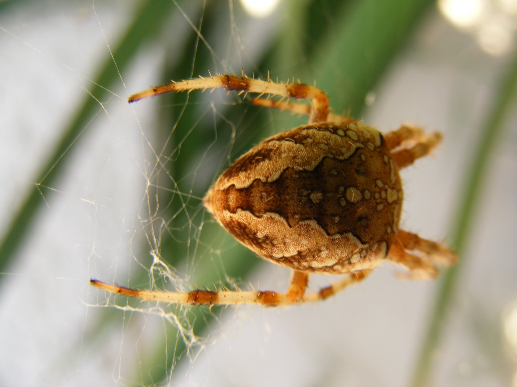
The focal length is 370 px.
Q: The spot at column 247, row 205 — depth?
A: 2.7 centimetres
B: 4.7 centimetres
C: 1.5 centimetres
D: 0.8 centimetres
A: A
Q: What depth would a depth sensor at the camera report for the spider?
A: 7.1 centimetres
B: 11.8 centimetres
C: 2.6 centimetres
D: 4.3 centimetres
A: C
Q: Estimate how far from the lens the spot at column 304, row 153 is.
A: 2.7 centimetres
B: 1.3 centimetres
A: A
